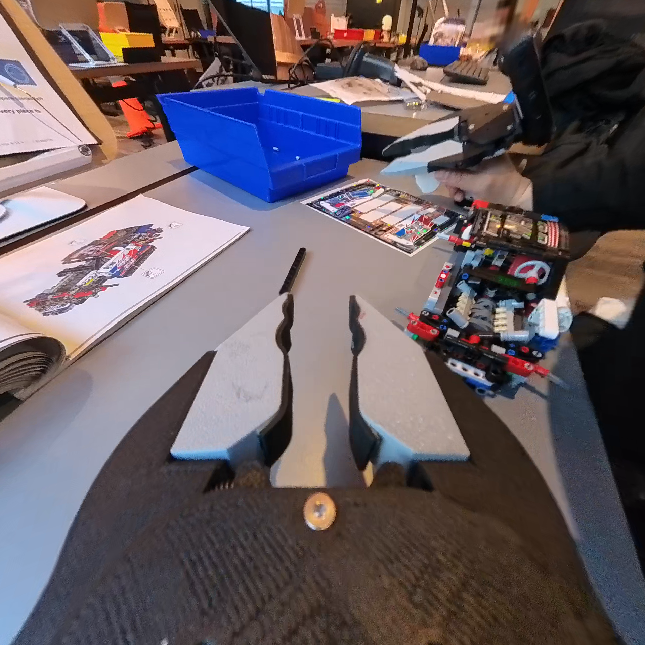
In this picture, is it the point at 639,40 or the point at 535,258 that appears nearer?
the point at 535,258

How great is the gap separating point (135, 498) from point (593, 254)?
2.367m

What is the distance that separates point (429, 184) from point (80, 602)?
45.9 cm

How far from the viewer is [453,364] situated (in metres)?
0.199

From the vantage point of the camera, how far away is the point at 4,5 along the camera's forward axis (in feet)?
0.986

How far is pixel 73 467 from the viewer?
16.0 centimetres

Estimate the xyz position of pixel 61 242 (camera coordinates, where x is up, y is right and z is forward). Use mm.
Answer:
(94, -306, 317)

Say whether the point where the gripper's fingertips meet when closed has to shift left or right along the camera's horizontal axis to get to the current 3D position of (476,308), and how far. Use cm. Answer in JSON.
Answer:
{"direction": "right", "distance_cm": 12.6}

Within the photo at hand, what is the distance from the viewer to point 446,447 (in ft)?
0.212

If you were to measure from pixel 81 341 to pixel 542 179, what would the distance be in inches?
19.44

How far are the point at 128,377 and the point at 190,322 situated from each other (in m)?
0.064

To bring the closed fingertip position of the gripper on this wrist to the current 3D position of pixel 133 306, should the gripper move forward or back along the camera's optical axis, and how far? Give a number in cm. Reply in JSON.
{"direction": "forward", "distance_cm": 9.4}

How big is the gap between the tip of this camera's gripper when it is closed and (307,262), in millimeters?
171

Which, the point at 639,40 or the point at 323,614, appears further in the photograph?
the point at 639,40

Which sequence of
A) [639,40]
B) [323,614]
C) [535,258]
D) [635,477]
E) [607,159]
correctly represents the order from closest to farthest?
[323,614] < [635,477] < [535,258] < [607,159] < [639,40]

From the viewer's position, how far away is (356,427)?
0.246 ft

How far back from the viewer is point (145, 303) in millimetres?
252

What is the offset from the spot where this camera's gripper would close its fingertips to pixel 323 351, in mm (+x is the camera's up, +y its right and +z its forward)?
(-39, 1, 72)

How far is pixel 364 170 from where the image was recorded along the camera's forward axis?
53.0cm

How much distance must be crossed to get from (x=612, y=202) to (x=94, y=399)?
51.6cm

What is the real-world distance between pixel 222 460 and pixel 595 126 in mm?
1316

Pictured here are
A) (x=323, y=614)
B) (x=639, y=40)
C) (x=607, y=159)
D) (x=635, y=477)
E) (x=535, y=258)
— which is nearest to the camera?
(x=323, y=614)

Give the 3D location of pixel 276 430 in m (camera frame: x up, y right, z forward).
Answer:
(-0.028, -0.012, 0.070)

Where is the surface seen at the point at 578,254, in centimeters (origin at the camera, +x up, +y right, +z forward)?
(21.4, 80.1, 84.5)

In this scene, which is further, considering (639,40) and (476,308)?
(639,40)

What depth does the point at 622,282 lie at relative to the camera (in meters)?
1.448

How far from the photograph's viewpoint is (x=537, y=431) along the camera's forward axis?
7.21 inches
